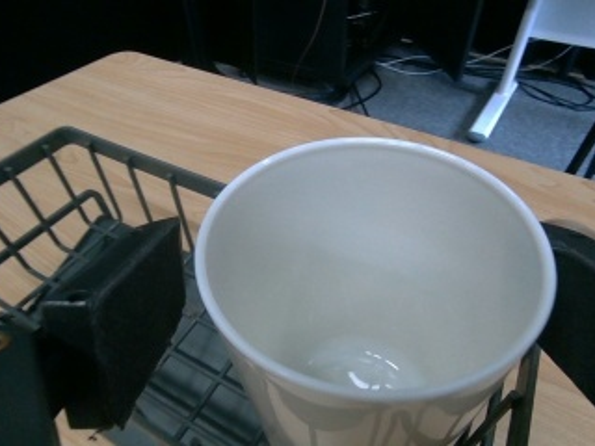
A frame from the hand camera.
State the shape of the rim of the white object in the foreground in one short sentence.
The rim is round.
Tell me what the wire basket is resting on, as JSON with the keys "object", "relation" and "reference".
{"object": "wire basket", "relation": "on", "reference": "wooden table"}
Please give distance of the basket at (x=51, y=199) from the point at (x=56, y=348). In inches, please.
12.3 in
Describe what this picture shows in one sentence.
A white cup is held between dark gripper fingers over a dark wire basket on a light wooden table, with cables on the floor in the background.
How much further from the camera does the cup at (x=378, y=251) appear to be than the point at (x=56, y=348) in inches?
My estimate is 2.7 in.
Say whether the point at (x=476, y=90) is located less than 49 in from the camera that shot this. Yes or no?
no
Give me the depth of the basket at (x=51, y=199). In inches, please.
About 12.9 in from the camera.
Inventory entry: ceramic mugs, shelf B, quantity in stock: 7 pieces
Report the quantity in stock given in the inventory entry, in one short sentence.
The quantity in stock is 7 pieces.
